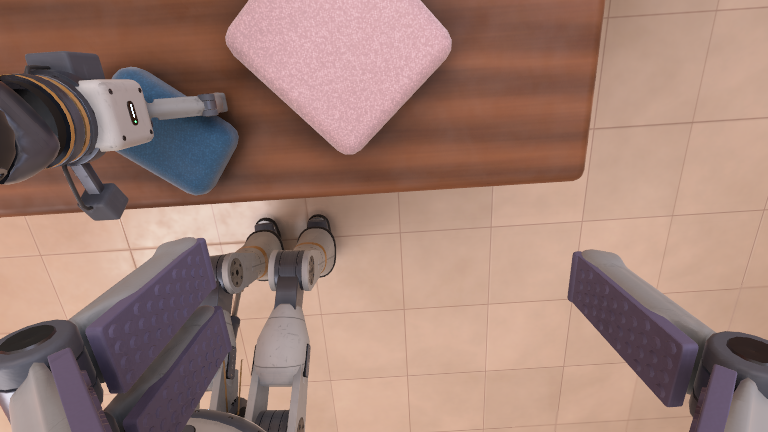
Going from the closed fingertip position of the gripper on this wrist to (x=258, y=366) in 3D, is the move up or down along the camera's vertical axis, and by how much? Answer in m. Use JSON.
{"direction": "down", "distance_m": 0.264}

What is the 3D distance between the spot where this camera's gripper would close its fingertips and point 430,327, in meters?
1.319

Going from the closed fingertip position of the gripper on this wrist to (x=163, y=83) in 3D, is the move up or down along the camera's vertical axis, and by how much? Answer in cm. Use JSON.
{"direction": "up", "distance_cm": 15.9}

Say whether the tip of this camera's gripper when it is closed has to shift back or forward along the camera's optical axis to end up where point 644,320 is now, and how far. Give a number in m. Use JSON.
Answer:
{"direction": "back", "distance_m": 0.038}

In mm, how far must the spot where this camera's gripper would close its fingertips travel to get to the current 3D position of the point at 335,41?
291

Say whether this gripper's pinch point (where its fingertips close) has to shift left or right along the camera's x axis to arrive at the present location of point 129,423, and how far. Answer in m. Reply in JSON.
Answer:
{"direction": "left", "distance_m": 0.063}

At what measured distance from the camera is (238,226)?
1234mm

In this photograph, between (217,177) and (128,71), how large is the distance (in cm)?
12.8

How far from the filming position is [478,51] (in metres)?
0.400

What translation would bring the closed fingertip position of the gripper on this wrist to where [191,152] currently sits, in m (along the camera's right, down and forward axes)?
(-0.201, -0.089, 0.257)

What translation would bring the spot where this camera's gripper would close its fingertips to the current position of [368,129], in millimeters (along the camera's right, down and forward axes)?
(-19, -111, 249)

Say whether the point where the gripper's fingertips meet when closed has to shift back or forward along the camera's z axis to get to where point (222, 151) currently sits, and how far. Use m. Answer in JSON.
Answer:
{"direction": "forward", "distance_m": 0.263}

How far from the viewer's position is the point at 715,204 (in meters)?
1.234

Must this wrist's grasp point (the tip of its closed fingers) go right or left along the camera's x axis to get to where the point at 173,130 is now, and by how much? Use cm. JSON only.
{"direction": "left", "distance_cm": 21.5}

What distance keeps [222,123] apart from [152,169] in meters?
0.088

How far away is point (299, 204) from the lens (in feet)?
3.974

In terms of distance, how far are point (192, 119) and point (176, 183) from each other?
72mm

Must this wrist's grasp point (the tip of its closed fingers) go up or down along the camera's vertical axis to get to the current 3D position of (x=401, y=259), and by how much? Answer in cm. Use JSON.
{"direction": "down", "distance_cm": 12.4}

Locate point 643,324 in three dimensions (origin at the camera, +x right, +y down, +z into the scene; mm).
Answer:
(64, 27, 93)

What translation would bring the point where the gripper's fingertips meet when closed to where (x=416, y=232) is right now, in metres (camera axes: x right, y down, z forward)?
(0.104, 0.031, 1.120)
